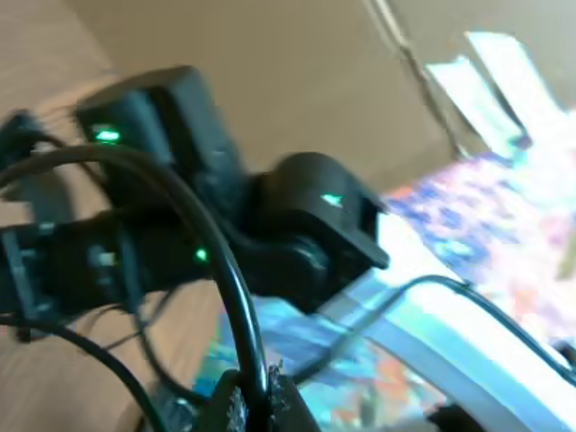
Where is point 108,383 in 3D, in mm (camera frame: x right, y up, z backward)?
(-217, -203, -551)

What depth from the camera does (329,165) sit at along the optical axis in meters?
0.279

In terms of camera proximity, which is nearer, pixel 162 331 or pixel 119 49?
pixel 162 331

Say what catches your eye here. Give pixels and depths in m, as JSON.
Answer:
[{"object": "cardboard wall", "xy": [276, 54], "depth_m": 0.776}]

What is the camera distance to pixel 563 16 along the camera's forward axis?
692 mm

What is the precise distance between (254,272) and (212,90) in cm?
64.6

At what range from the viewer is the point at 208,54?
79.3cm

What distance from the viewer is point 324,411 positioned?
125.8 cm

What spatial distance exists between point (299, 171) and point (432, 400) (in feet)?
3.553

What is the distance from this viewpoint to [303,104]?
0.814m

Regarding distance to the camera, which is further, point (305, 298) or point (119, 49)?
point (119, 49)

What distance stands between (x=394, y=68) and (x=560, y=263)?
1.641 ft

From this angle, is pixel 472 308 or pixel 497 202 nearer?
pixel 472 308

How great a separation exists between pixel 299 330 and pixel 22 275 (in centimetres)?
92.2

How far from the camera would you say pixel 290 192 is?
246 millimetres

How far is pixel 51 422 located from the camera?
47.1cm

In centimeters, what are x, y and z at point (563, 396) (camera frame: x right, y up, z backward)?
(16.8, -11.0, -29.0)

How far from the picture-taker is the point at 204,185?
0.247m
